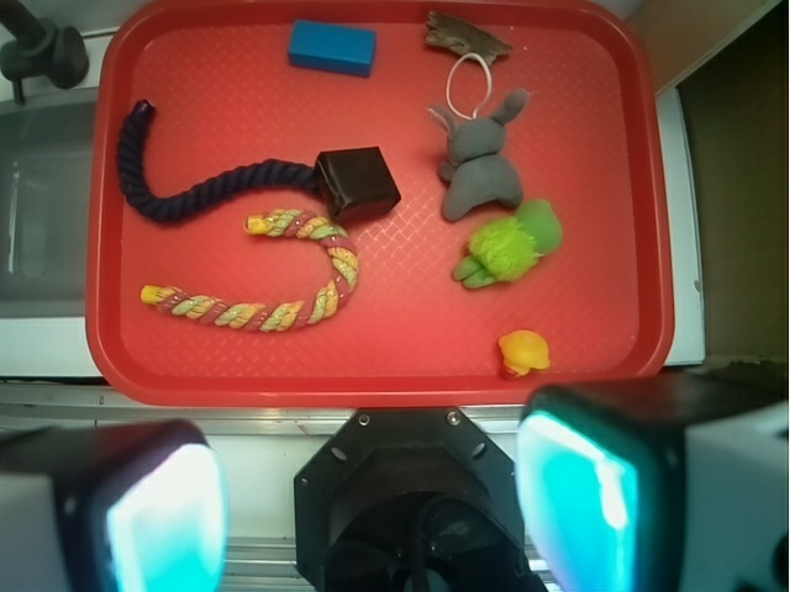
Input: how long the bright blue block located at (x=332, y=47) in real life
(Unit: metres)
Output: 0.06 metres
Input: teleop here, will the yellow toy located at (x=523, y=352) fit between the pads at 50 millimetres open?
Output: yes
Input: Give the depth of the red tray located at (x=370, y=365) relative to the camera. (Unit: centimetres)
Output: 28 centimetres
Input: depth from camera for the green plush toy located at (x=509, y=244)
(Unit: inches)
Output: 10 inches
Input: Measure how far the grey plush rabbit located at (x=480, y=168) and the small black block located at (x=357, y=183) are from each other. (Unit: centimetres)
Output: 8 centimetres
